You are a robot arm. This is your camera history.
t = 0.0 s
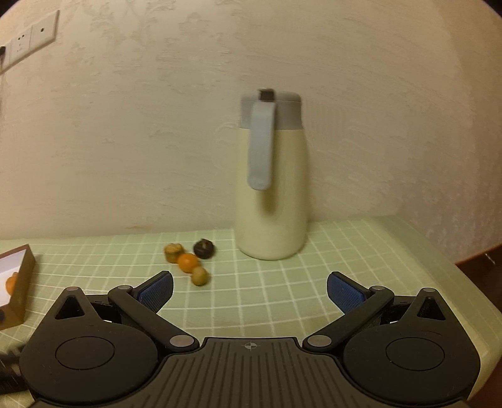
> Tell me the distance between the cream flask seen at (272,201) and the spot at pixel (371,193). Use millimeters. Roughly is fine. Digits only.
322
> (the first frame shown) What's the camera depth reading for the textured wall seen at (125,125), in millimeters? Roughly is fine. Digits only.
394
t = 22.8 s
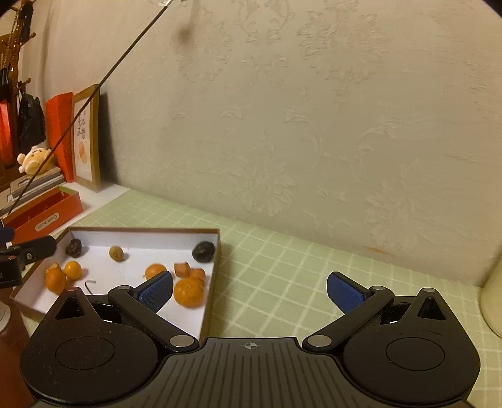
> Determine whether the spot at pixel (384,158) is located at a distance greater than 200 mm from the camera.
yep
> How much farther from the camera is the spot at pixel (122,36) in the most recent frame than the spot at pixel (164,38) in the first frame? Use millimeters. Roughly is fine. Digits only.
106
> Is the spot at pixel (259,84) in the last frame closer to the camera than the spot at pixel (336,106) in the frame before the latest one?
yep
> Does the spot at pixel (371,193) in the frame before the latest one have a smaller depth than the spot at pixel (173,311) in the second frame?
nope
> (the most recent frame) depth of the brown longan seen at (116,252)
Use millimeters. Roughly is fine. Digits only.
351
